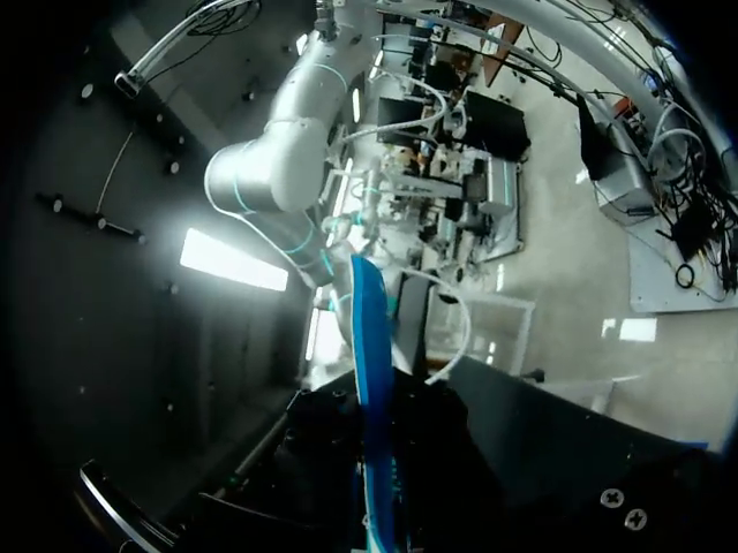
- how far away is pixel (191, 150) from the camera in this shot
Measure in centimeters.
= 159.8
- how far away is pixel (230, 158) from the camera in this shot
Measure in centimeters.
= 28.0
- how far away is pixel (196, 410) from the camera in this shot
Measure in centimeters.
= 236.9
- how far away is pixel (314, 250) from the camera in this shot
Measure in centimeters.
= 55.5
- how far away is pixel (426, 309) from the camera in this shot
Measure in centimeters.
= 129.9
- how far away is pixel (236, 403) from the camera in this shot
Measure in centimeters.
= 346.0
